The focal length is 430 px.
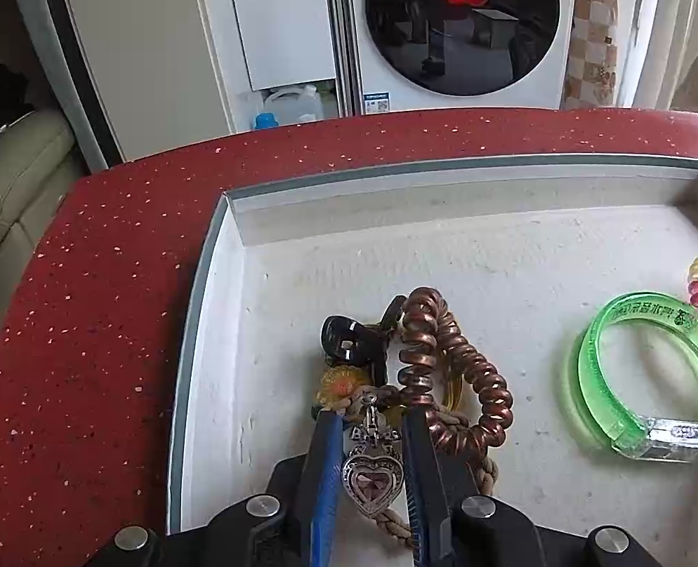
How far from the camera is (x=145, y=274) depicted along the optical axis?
22.6 centimetres

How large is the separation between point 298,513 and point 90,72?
91.4cm

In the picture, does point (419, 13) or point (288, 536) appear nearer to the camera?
point (288, 536)

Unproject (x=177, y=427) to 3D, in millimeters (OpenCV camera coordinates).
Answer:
(-54, 44, 122)

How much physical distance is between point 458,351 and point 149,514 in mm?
132

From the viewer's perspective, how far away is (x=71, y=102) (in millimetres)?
722

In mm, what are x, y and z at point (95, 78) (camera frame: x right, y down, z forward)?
(-509, -416, 688)

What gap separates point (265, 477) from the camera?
14.0 cm

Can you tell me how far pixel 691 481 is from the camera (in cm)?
11.1

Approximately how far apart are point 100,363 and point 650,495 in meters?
0.246

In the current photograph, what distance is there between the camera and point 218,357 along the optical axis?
0.537 feet

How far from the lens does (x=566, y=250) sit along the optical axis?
19.7 cm

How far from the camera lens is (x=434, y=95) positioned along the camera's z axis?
1065mm

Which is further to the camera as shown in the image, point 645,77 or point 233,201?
point 645,77

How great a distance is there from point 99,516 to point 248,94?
3.613 ft

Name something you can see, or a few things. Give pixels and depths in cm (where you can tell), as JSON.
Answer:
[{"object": "beige braided tie", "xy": [491, 477]}, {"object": "black clip", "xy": [345, 337], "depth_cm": 15.2}, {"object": "silver heart pendant", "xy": [373, 481], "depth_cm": 12.1}, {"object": "white tray", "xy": [510, 253], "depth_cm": 19.9}, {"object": "brown spiral hair tie", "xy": [457, 372]}]

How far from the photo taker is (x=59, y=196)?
0.749 meters

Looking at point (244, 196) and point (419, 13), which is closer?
point (244, 196)
